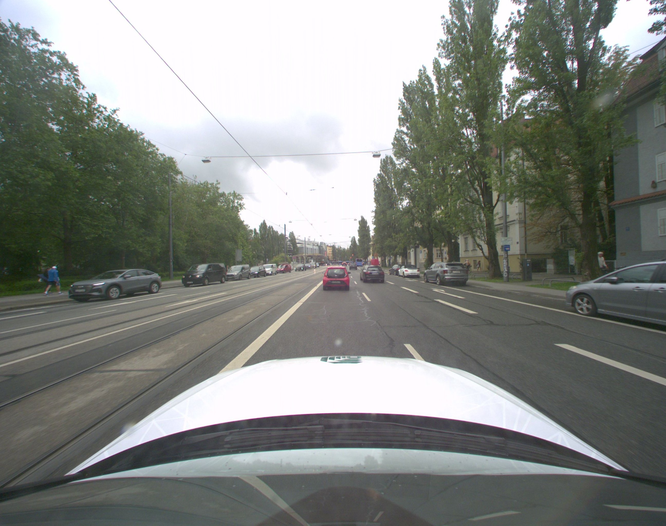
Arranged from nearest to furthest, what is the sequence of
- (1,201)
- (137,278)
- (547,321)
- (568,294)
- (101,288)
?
1. (547,321)
2. (568,294)
3. (101,288)
4. (137,278)
5. (1,201)

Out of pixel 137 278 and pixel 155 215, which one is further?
pixel 155 215

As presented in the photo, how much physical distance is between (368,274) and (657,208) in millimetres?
18555

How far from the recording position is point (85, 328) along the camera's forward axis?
21.0 ft

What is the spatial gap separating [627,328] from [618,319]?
3.74 feet

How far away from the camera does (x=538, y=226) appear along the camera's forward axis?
2227 cm

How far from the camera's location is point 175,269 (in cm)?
4243

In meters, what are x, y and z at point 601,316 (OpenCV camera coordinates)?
(7.58, 1.55, 7.16)

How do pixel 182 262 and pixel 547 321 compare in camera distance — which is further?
pixel 182 262

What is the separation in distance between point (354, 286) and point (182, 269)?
37054 mm

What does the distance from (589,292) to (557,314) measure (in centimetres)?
102

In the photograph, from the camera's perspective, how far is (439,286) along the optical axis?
17.2 m

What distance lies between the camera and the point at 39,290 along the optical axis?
17095 millimetres

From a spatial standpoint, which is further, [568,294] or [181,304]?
[181,304]

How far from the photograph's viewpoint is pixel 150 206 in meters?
25.9

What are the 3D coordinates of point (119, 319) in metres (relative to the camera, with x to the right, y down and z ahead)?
(-6.52, 1.71, 7.44)

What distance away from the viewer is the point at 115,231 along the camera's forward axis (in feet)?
76.7

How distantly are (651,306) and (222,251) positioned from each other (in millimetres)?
63070

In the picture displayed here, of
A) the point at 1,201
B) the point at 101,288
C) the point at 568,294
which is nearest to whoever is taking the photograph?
the point at 568,294

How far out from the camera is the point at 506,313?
766 cm

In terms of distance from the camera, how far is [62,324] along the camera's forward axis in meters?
6.95

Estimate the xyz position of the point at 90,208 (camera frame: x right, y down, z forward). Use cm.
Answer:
(-2012, -428, 2028)

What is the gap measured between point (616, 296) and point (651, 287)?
2.58ft
